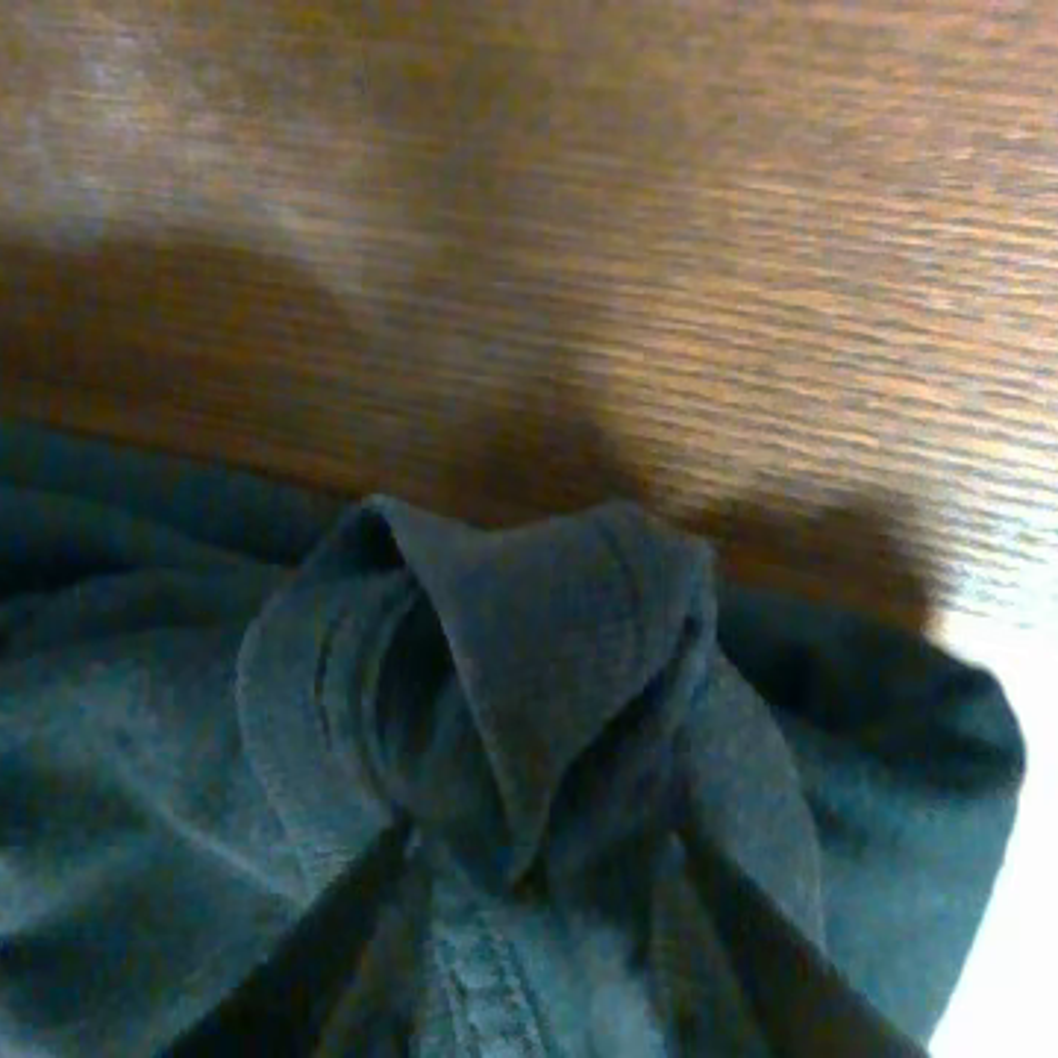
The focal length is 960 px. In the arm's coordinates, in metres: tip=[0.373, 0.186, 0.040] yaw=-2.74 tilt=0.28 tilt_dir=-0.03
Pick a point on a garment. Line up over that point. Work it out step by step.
Garment: pixel (489, 662)
Going straight down, the gripper lands at: (539, 875)
Gap right in the picture: about -0.005 m
Gap up in the picture: about 0.023 m
Picture right, in the arm's axes = (cos(yaw), sin(yaw)) = (cos(-2.74), sin(-2.74)) = (-0.920, -0.391)
Picture up, in the arm's axes = (-sin(yaw), cos(yaw)) = (0.391, -0.920)
Move = gap right * picture right + gap up * picture up = -0.005 * (-0.920, -0.391) + 0.023 * (0.391, -0.920) = (0.014, -0.019) m
New position = tip + move = (0.373, 0.186) + (0.014, -0.019) = (0.387, 0.167) m
Distance to move = sqrt(0.014^2 + (-0.019)^2) = 0.024 m
Lined up already (within 0.02 m)? 0.024 >= 0.02, so no
